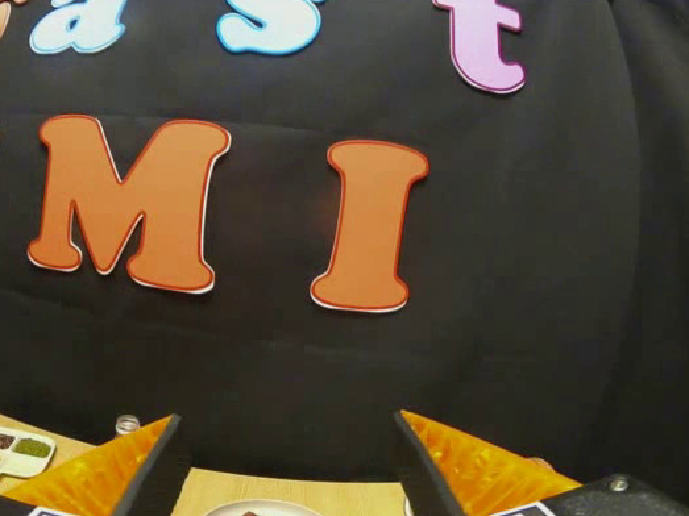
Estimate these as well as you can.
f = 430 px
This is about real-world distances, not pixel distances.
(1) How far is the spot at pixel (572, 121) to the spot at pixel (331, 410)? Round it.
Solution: 81 cm
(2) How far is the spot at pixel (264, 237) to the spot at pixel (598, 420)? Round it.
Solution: 85 cm
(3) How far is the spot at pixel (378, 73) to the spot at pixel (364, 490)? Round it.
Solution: 85 cm
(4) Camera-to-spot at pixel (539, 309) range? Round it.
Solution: 77 cm
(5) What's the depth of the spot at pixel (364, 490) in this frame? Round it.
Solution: 66 cm
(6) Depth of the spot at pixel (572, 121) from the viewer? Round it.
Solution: 75 cm
